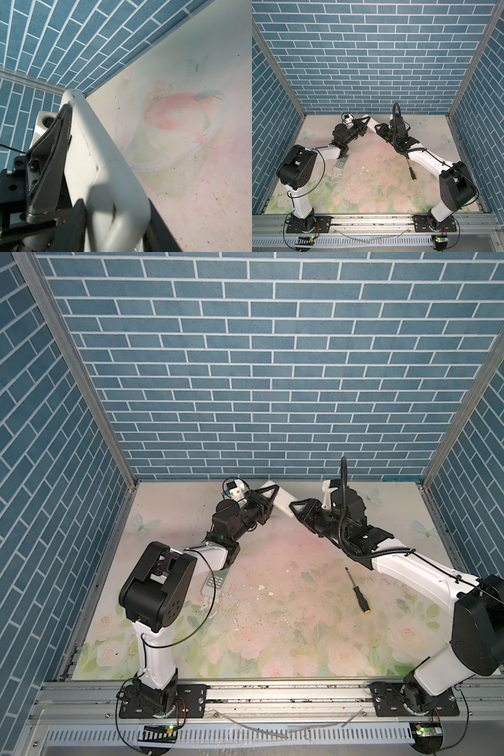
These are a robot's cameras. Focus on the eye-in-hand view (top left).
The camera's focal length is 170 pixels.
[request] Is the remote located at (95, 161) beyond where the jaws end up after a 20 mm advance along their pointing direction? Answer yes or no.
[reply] no
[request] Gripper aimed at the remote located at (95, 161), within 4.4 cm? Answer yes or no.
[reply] yes
